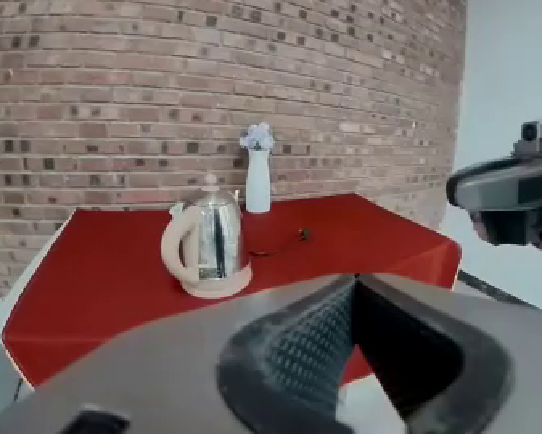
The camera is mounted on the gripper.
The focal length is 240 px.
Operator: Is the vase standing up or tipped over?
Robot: The vase is standing upright.
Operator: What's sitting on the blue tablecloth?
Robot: The tablecloth is red, not blue.
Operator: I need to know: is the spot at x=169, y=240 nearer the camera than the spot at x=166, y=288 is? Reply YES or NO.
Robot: YES
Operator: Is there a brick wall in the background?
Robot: Yes, behind the table.
